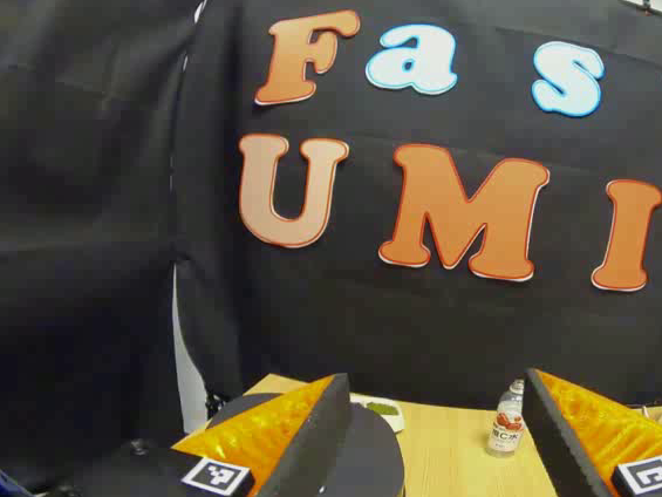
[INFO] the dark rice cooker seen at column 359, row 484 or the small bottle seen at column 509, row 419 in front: the dark rice cooker
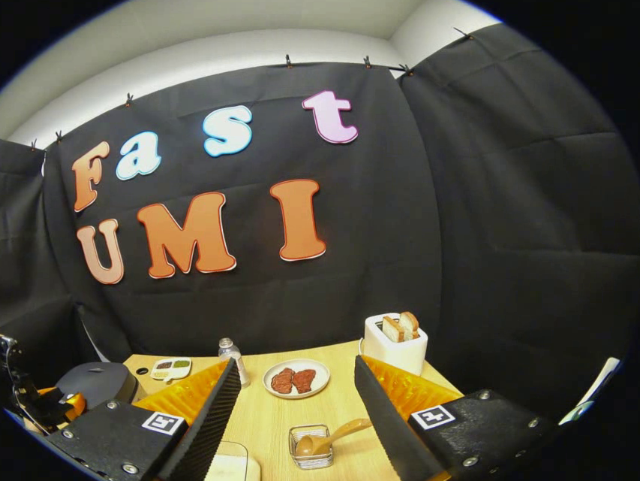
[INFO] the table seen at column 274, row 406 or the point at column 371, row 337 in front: the table seen at column 274, row 406
